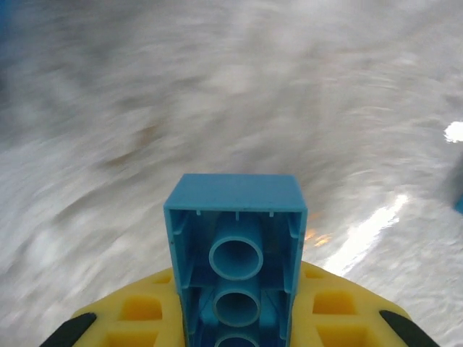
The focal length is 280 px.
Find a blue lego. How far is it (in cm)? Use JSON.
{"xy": [235, 225], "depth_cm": 6.7}
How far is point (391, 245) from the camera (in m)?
0.114
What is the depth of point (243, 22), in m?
0.106
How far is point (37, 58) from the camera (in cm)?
12.2
